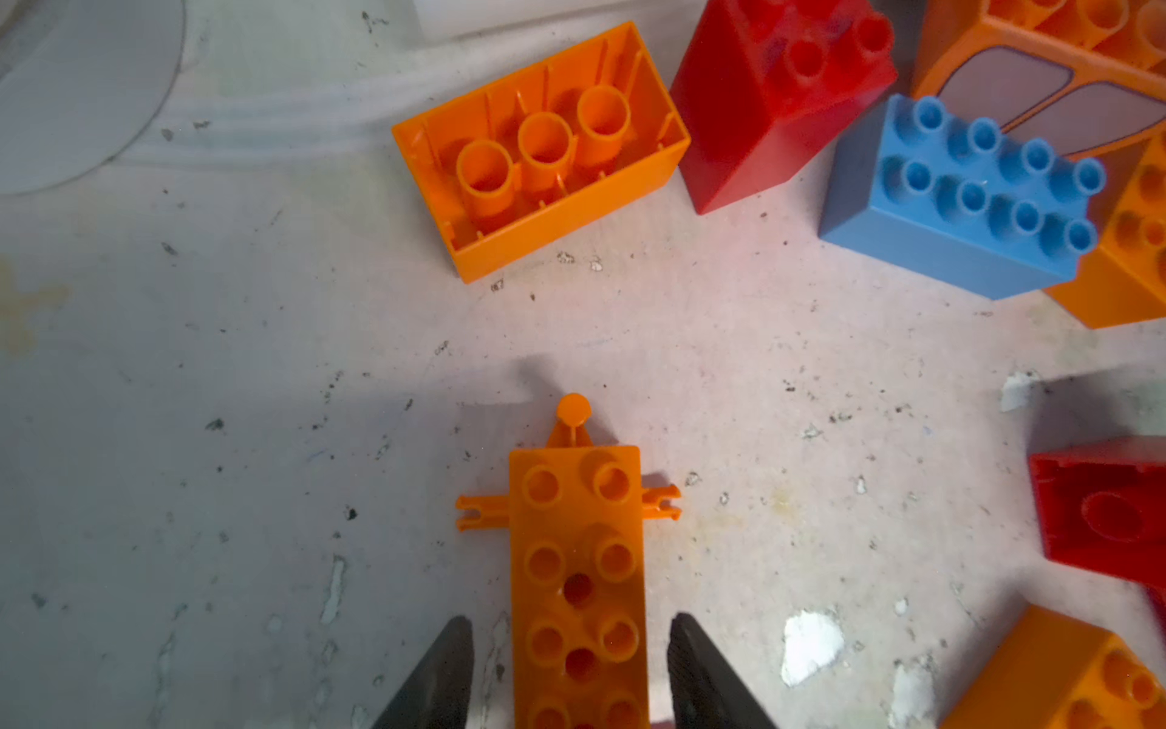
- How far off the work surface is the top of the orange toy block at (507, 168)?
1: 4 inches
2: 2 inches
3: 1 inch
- 3
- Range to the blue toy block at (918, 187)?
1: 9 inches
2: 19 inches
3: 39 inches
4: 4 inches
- 4
